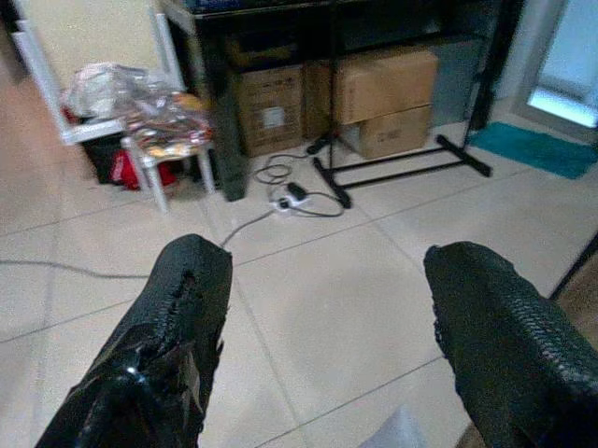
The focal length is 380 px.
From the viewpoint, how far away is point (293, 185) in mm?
1402

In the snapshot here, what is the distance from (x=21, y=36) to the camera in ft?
4.229

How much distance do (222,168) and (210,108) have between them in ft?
0.723

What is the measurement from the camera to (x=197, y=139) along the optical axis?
129.0cm

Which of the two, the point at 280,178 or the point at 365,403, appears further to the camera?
the point at 280,178

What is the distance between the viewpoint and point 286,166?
1633mm

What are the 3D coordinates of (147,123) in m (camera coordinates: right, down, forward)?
(-0.502, -0.323, 1.244)

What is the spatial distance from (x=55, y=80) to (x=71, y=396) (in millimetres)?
1832

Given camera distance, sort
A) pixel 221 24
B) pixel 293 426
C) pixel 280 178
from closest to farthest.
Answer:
pixel 293 426, pixel 221 24, pixel 280 178

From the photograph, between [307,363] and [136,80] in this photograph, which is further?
[136,80]

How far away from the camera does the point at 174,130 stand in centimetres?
126.7

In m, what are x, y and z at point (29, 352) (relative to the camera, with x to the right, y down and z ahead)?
(-0.722, 0.348, 1.012)

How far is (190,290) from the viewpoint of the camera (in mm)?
73

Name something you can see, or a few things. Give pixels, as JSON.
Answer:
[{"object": "boxes", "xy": [373, 89]}]

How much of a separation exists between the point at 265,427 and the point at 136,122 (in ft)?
3.307

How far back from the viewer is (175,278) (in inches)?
2.93

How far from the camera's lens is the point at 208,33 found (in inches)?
43.73

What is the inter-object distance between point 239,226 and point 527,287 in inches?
51.19
